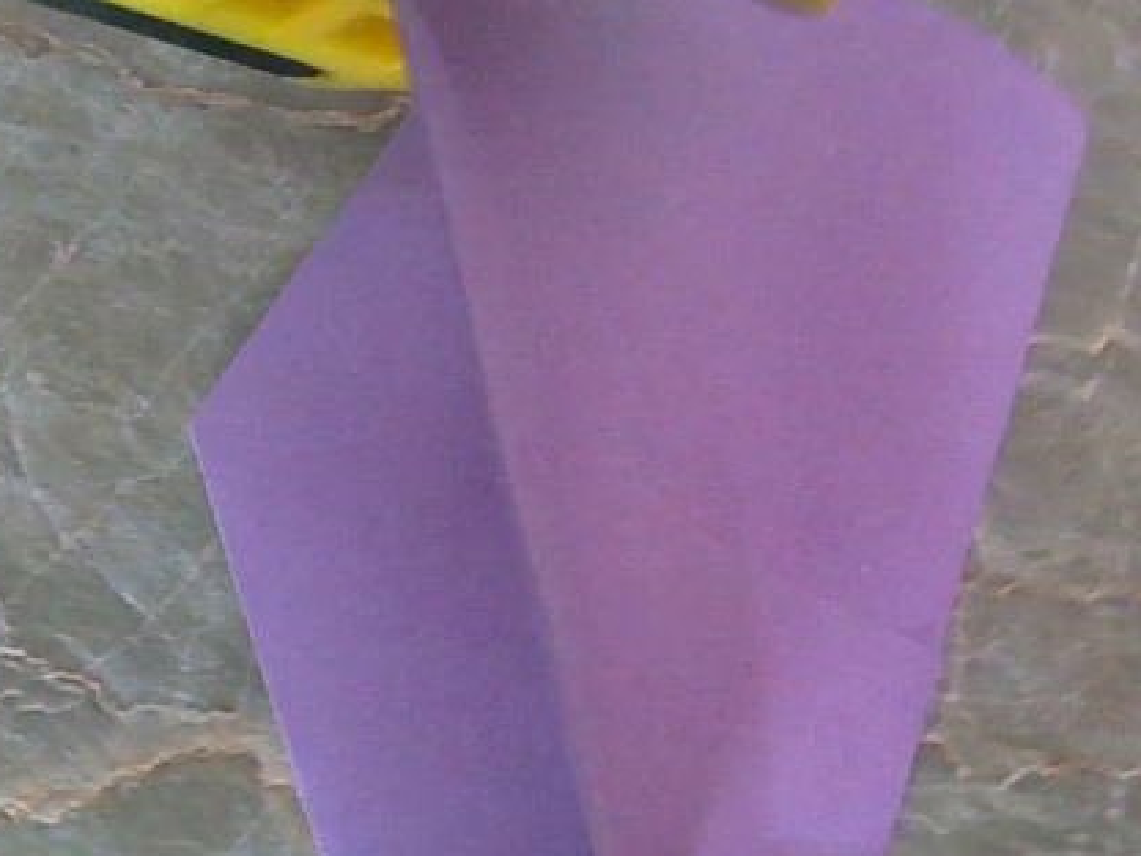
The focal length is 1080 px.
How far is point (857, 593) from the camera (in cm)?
12.6
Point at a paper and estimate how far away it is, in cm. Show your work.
Pixel: (599, 454)
Edges: (237, 364), (962, 562)
Span in pixels = sqrt((962 - 237)^2 + (562 - 364)^2) = 752 px
Actual span: about 9.5 cm
Distance = focal length * actual span / span in pixels = 1080 * 9.5 / 752 = 13.6 cm
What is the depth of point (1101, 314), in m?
0.147
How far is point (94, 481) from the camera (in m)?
0.131
